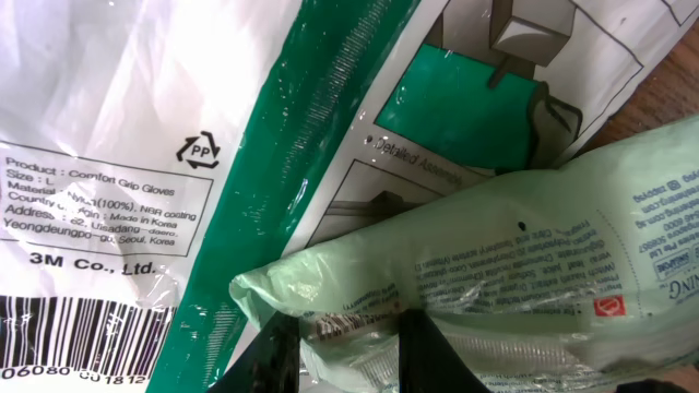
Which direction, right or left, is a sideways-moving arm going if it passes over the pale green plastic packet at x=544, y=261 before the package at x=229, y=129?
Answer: left
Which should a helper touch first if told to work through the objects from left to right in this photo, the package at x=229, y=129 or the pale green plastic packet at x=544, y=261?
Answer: the package
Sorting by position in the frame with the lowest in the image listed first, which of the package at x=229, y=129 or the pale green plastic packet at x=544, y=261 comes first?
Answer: the pale green plastic packet
